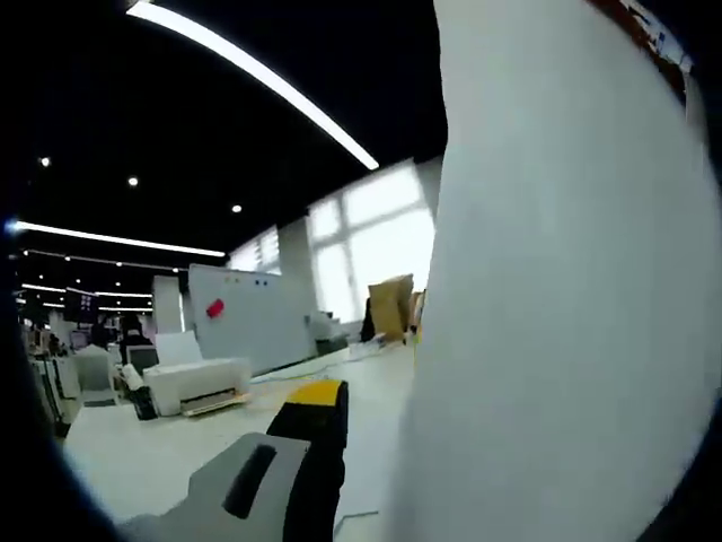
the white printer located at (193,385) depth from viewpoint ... 1.7 feet
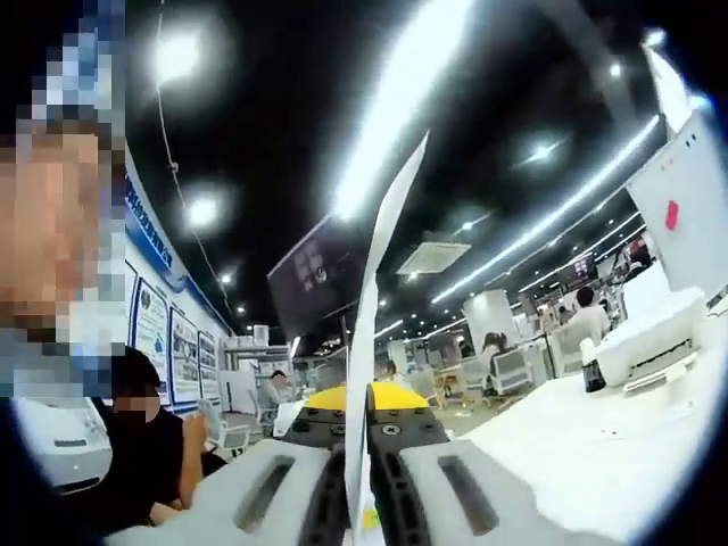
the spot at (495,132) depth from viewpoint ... 6.3 feet
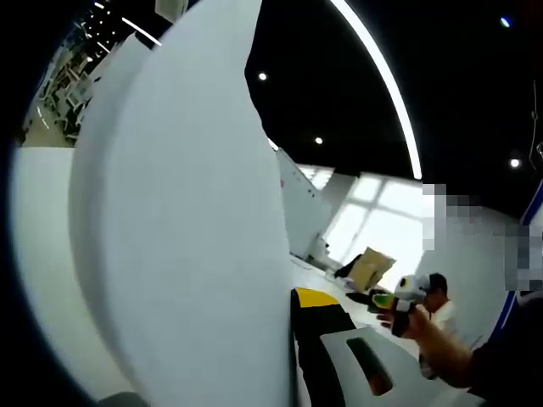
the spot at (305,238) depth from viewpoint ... 5.5 feet
